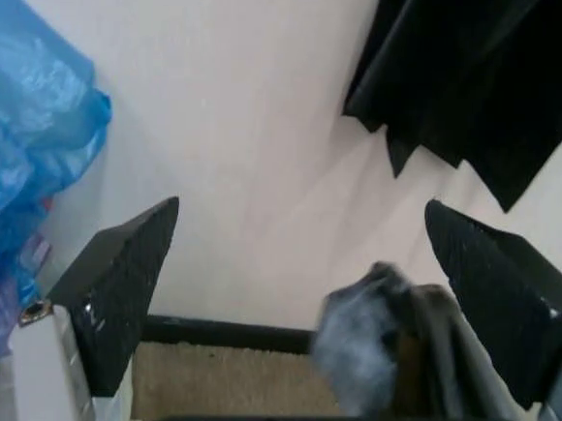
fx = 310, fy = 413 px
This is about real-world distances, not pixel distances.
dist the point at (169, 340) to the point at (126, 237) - 552 millimetres.
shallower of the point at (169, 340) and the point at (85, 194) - The point at (85, 194).
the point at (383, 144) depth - 456 millimetres.
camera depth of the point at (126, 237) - 92 millimetres.
